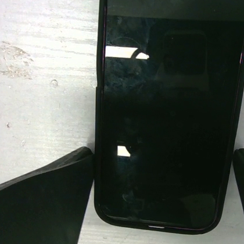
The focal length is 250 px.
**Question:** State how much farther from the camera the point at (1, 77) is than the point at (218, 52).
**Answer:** roughly 0.035m

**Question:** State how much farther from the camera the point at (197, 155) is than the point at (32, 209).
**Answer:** roughly 0.048m

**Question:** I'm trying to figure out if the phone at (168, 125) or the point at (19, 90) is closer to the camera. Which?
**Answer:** the phone at (168, 125)

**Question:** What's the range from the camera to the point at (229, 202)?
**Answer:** roughly 0.150m

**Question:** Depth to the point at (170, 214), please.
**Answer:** roughly 0.147m

